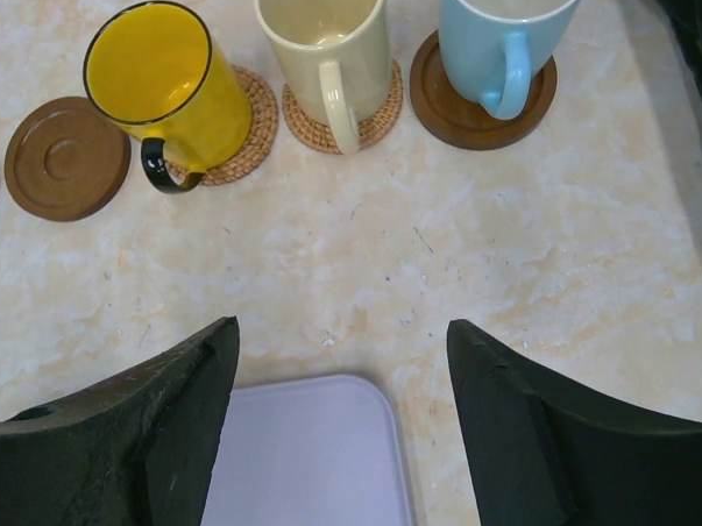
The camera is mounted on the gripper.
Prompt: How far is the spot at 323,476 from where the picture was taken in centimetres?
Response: 31.2 cm

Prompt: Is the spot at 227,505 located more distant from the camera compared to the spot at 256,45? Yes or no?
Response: no

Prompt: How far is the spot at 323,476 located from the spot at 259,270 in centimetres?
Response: 15.6 cm

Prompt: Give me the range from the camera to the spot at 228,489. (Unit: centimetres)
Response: 31.9 cm

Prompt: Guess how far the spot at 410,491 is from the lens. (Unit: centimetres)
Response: 30.5 cm

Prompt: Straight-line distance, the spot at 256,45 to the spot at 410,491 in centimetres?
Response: 37.1 cm

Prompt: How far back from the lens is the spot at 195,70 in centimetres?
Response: 35.5 cm

